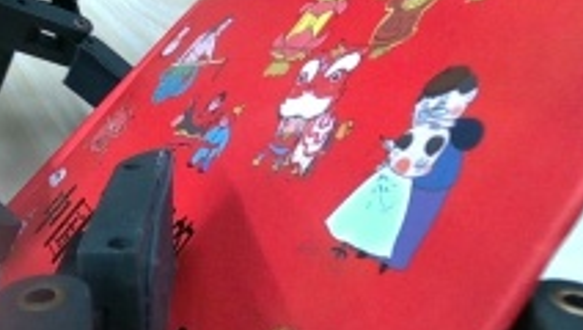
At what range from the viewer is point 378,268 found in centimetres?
7.3

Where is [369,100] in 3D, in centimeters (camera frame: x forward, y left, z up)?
(9.5, -1.2, 1.0)

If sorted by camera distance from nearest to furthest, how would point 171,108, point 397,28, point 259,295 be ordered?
1. point 259,295
2. point 397,28
3. point 171,108

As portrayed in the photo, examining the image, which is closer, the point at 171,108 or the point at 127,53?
the point at 171,108

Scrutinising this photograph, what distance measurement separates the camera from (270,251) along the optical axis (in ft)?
0.287

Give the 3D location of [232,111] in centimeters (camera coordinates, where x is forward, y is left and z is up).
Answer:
(14.2, 1.4, 1.3)

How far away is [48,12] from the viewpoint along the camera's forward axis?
21.8 cm

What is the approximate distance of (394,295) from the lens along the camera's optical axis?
0.227ft

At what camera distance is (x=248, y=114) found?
5.16 inches

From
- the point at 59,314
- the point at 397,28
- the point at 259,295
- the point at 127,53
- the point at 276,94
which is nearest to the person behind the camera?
the point at 59,314

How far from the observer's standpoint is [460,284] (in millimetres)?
65

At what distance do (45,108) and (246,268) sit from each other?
0.228 m

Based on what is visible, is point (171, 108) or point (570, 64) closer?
point (570, 64)

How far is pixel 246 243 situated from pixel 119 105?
0.127 meters

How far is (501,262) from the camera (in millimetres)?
63

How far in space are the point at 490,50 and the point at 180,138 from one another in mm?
92

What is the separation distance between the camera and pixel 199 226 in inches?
4.18

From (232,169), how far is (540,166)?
60mm

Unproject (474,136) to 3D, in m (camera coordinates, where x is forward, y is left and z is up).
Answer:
(0.077, -0.022, 0.004)

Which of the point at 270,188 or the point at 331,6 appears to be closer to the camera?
the point at 270,188

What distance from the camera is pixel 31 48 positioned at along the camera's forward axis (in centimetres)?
22.1

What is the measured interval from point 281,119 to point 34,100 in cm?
21.5
